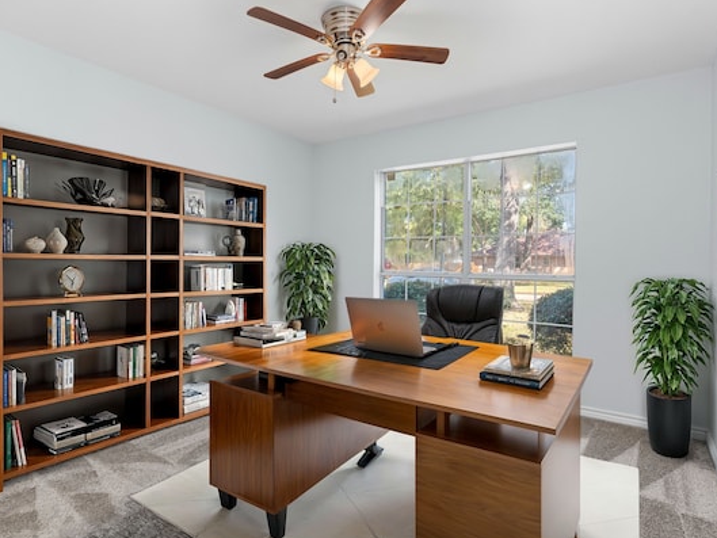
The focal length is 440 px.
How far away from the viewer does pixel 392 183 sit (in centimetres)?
466

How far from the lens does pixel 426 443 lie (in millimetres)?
1546

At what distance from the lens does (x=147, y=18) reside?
8.06ft

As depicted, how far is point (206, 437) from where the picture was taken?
10.1 feet

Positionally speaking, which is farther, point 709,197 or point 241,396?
point 709,197

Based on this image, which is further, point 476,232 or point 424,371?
point 476,232

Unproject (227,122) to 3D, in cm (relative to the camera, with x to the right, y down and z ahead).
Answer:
(-122, -136, 404)

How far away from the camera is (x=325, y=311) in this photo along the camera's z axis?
15.3 ft

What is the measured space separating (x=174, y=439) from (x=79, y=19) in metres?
2.68

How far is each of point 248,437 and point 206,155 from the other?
2.72 m

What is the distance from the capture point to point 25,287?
2.80 metres

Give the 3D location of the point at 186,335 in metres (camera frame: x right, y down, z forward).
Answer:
(-1.43, 0.55, 3.64)

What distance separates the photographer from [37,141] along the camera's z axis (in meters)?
2.51

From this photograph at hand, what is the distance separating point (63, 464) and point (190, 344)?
3.97 ft

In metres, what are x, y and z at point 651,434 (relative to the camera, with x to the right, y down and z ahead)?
(1.90, 1.08, 2.87)

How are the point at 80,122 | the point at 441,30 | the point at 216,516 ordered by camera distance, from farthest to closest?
the point at 80,122, the point at 441,30, the point at 216,516

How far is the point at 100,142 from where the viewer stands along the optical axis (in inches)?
123

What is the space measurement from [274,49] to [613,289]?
302cm

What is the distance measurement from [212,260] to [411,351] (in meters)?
2.15

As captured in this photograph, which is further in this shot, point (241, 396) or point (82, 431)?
point (82, 431)

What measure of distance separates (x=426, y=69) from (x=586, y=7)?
1070 mm

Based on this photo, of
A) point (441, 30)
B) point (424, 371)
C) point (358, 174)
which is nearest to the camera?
point (424, 371)

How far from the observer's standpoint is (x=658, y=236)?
3.19m
